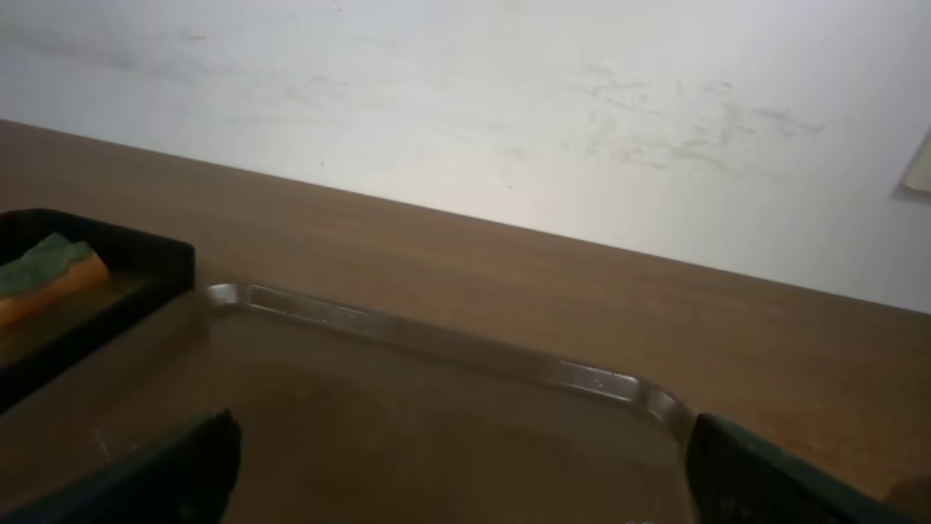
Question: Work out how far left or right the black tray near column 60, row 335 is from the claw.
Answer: 25.7 cm left

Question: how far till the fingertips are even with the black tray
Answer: 17.7 cm

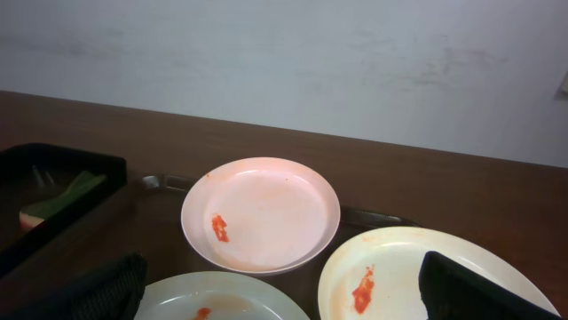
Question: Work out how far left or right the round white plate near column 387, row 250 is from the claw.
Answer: 11.3 cm right

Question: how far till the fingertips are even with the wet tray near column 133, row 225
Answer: 21.0 cm

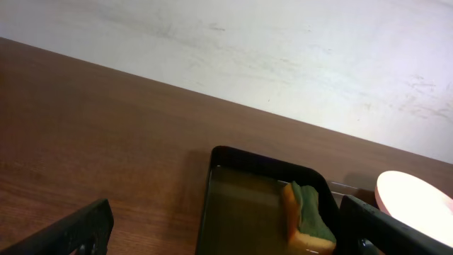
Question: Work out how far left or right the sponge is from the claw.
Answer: 10.3 cm right

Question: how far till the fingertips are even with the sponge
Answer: 12.5 cm

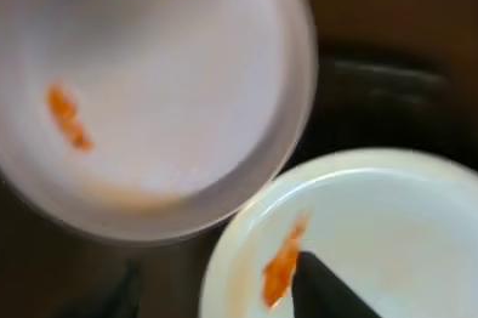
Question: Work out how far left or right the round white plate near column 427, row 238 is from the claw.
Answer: 12.3 cm right

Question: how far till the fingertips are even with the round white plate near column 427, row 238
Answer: 10.9 cm

